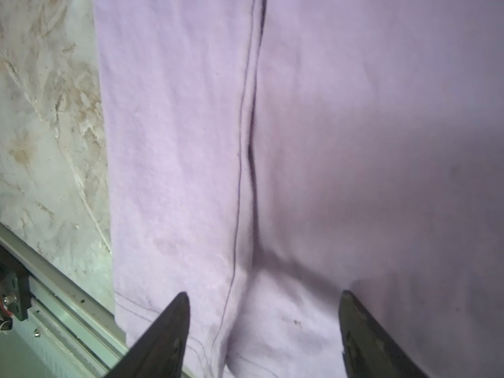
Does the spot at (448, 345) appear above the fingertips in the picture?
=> No.
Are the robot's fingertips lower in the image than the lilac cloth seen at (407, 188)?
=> Yes.
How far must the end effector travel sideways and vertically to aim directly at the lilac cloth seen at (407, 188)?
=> Approximately 55 millimetres to the right and 44 millimetres up.
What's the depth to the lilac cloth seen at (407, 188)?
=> Looks like 86 millimetres.
